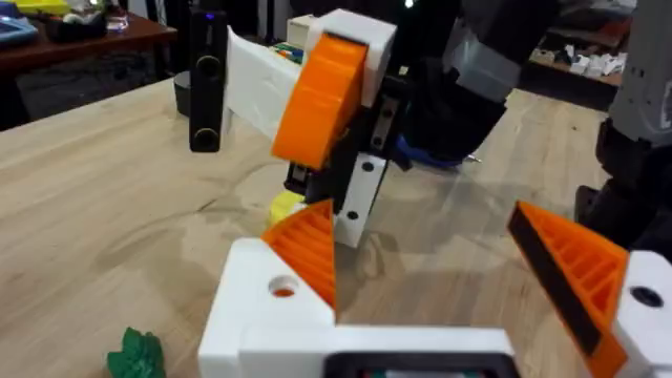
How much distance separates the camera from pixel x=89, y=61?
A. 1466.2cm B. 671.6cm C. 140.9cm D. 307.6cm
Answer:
D
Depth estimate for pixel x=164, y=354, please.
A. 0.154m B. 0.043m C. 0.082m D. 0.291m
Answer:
D
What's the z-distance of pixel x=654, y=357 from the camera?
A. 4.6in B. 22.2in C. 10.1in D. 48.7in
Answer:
A
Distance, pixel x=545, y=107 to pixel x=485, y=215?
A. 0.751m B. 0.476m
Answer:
B
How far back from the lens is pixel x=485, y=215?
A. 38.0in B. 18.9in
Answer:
B
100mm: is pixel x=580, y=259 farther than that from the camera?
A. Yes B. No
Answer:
A
